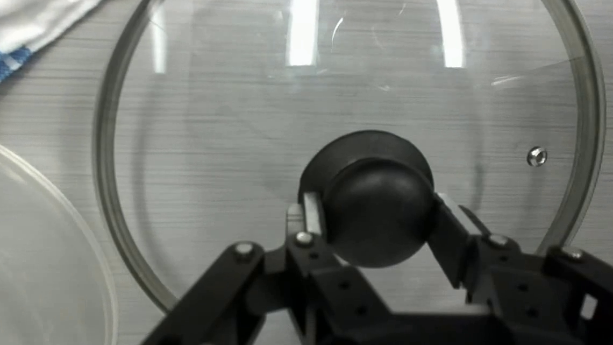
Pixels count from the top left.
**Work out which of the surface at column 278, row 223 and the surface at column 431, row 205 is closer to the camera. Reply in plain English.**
Of the surface at column 278, row 223 and the surface at column 431, row 205, the camera is closer to the surface at column 431, row 205.

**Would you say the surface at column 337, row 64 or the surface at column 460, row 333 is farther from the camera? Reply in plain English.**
Given the surface at column 337, row 64 and the surface at column 460, row 333, the farther one from the lens is the surface at column 337, row 64.

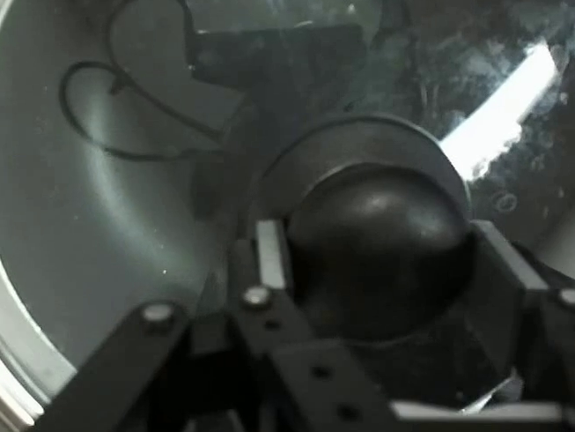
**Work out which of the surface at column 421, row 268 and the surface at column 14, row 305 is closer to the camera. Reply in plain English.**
Of the surface at column 421, row 268 and the surface at column 14, row 305, the camera is closer to the surface at column 421, row 268.

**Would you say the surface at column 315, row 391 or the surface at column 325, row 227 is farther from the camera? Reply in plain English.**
Given the surface at column 315, row 391 and the surface at column 325, row 227, the farther one from the lens is the surface at column 325, row 227.

